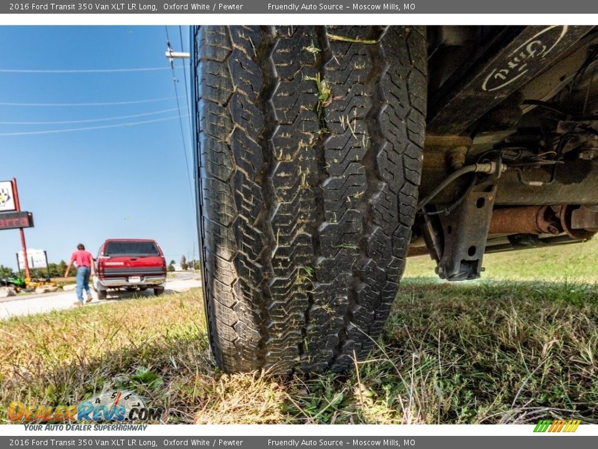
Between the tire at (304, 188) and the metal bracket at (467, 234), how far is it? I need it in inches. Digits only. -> 14.7
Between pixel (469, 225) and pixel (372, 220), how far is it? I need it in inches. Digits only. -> 11.3
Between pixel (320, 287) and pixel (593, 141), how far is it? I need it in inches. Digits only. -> 21.4
